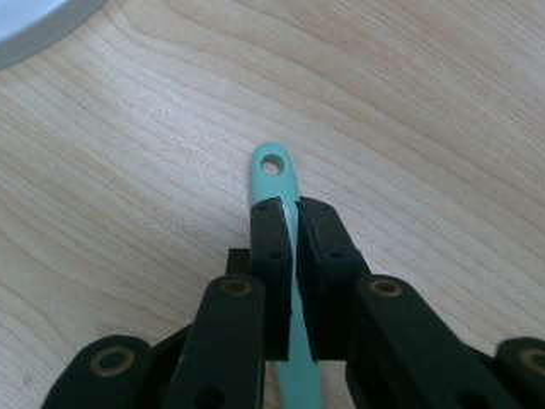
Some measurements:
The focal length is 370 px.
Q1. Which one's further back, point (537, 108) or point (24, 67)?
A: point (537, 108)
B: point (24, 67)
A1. A

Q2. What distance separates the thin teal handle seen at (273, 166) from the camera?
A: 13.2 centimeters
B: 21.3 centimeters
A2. A

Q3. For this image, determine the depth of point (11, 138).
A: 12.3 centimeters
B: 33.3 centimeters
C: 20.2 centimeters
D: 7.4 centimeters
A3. A

